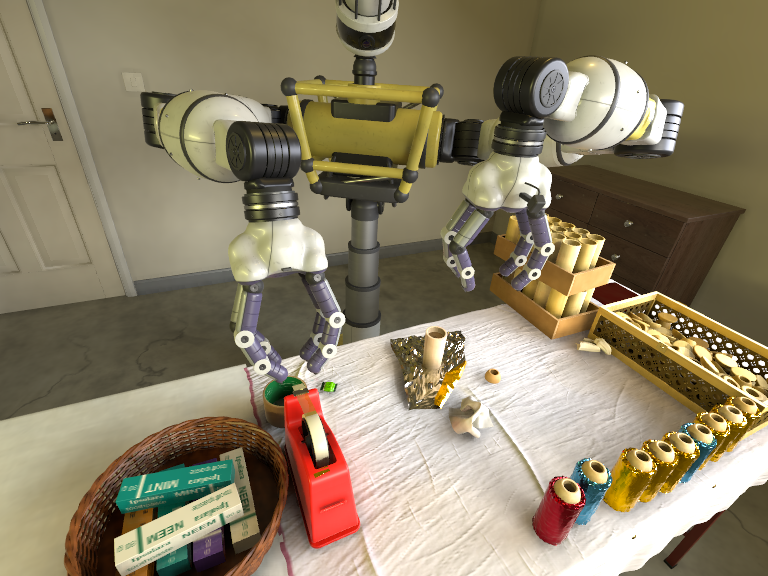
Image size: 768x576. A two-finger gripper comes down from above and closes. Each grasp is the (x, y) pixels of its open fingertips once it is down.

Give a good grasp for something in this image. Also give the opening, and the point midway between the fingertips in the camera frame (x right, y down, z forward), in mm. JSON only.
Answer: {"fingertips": [[455, 408], [484, 425]], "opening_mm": 66, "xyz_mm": [171, 256, 761]}

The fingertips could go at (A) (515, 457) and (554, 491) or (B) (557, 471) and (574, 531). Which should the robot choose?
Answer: B

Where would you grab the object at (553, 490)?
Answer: [[539, 484], [588, 518]]

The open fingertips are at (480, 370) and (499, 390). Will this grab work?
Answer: Yes

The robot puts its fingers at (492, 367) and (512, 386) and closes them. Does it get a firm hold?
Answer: No

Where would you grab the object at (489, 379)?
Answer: [[480, 374], [505, 382]]

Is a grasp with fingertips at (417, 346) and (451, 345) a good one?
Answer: Yes

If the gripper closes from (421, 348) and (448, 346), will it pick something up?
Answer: Yes

